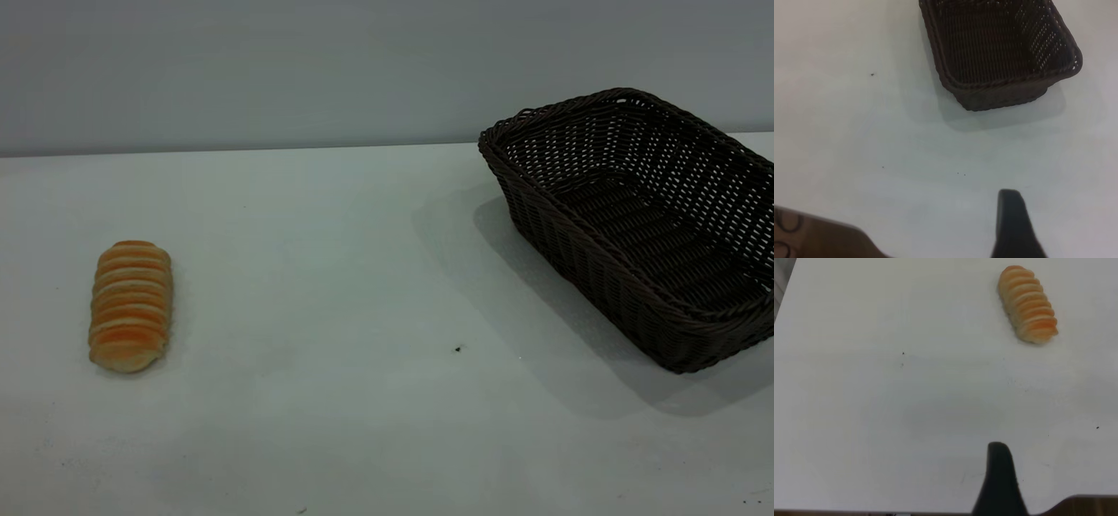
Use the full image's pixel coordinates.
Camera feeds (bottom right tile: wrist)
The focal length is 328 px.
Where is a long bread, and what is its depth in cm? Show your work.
Location: (1028, 304)
Edge pixels: (1007, 314), (1045, 295)
Size in pixels = √((1045 − 1007)² + (314 − 295)²) = 42 px
True size ≈ 6.3 cm
Depth = focal length × true size / size in pixels = 328 × 6.3 / 42 = 49.2 cm
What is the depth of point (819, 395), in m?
0.47
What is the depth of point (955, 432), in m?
0.44
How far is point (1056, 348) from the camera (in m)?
0.51
